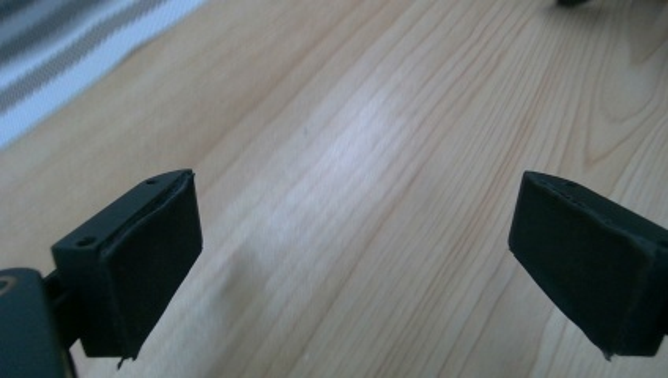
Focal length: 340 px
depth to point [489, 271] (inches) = 5.1
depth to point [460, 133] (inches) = 5.9
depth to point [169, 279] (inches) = 3.1
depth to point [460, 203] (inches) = 5.4
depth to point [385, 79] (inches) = 6.3
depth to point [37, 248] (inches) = 4.9
